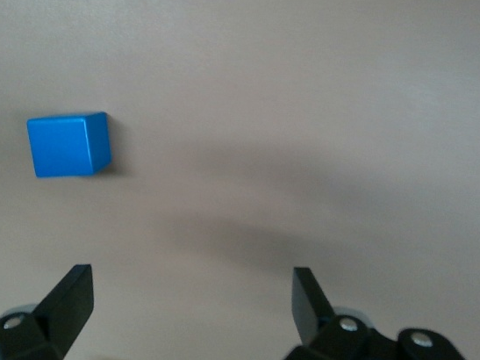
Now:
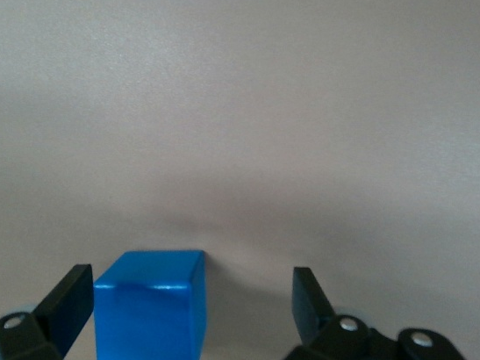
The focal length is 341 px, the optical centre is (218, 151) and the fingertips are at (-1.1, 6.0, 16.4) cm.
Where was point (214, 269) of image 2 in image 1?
[117, 127]
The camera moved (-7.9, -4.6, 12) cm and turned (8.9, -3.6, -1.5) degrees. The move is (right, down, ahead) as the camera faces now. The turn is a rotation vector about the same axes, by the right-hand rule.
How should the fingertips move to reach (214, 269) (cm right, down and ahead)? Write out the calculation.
In image 1: (117, 127)
Lens distortion: small
With the camera's turn undone = (117, 127) rotated by (-8.9, 3.6, 1.5) degrees = (140, 178)
Disparity in y = 178 - 269 = -91 px
Pixels from centre = 178 - 151 = 27 px
Depth = (focal length * move down - pixels from centre * move ahead) / disparity = (341 * (-4.6) - 27 * 12) / (-91) = (-1568.6 - 324) / (-91) = -1892.6 / (-91) = 20.8 cm
Right of the camera = (x - centre x) * depth / focal length = (214 - 218) * 20.8 / 341 = -0.2 cm
Down from the camera = (y - centre y) * depth / focal length = (269 - 151) * 20.8 / 341 = 7.2 cm
From the fingertips = (right, down, depth) - fingertips = (-0.2, 7.2, 20.8) - (-1.1, 6.0, 16.4) = (0.9, 1.2, 4.4) cm
Between the fingers? no
